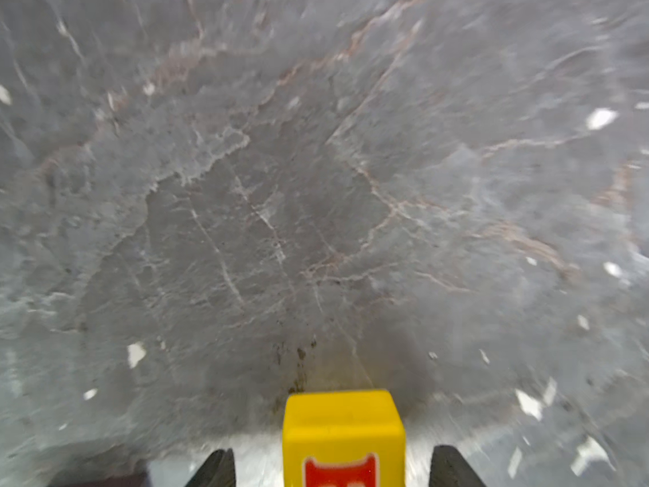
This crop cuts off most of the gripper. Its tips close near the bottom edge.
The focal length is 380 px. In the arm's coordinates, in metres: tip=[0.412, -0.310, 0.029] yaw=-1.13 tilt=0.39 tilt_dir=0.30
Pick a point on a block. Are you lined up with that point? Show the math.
Block: pixel (343, 439)
Where the gripper would land: (333, 476)
Offset right in the picture ~ 0.002 m
Offset up in the picture ~ 0.013 m
Picture right, in the arm's axes = (cos(yaw), sin(yaw)) = (cos(-1.13), sin(-1.13)) = (0.427, -0.904)
Picture up, in the arm's axes = (-sin(yaw), cos(yaw)) = (0.904, 0.427)
Move = offset right * picture right + offset up * picture up = 0.002 * (0.427, -0.904) + 0.013 * (0.904, 0.427) = (0.013, 0.004) m
New position = tip + move = (0.412, -0.310) + (0.013, 0.004) = (0.425, -0.306) m
Distance to move = sqrt(0.013**2 + 0.004**2) = 0.014 m
Lined up (within 0.02 m)? 0.014 < 0.02, so yes
